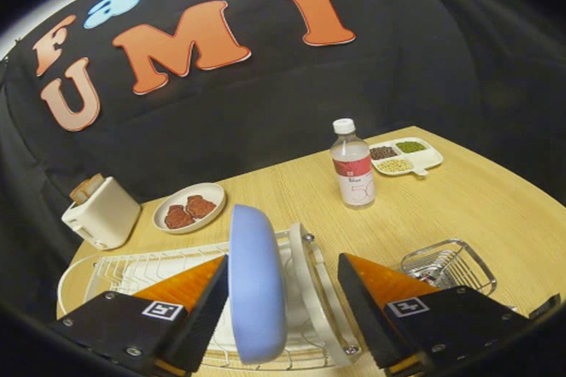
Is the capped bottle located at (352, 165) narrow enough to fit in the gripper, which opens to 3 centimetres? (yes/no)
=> No.
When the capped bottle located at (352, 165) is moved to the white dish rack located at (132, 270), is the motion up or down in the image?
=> Down.
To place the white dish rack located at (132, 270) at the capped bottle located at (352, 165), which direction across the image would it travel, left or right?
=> Right.
